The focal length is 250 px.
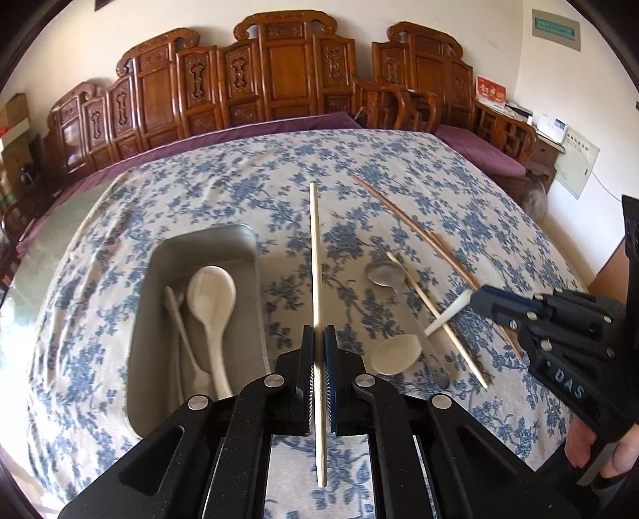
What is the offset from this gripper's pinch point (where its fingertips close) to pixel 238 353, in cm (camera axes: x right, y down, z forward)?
(-7.5, 4.2, 8.2)

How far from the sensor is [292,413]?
0.069m

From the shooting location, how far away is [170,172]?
470mm

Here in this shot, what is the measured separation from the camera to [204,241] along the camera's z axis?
9.93 inches

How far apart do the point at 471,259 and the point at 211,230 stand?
0.329 m

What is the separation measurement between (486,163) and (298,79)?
96.9cm

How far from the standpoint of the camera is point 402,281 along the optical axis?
0.268 metres

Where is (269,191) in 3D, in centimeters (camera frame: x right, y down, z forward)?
(-8.2, -13.2, 38.5)

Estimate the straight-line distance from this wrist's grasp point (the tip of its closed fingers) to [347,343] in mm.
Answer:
101

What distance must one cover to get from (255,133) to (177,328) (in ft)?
3.188

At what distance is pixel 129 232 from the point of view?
33.1 cm

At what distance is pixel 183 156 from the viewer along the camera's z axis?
1.740ft

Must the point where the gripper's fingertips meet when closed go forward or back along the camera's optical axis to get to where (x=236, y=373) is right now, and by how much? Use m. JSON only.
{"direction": "forward", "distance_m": 0.069}

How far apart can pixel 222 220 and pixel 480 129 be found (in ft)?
5.201

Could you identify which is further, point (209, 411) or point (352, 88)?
point (352, 88)

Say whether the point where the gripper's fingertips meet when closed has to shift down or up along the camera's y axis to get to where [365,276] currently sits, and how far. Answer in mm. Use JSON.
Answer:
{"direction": "up", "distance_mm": 29}

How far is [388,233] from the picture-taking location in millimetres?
319

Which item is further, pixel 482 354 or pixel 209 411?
pixel 482 354

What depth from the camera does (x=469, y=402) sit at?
174mm

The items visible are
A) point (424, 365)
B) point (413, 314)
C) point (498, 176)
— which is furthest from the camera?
point (498, 176)

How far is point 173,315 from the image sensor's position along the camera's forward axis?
222mm

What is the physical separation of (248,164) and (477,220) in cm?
45.0

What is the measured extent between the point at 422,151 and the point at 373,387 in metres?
0.620

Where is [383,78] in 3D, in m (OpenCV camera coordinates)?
(0.348, -1.046, 0.990)

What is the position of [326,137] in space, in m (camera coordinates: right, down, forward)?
(0.018, -0.342, 0.560)

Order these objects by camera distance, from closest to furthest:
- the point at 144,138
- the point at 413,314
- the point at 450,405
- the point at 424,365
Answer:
the point at 450,405, the point at 424,365, the point at 413,314, the point at 144,138
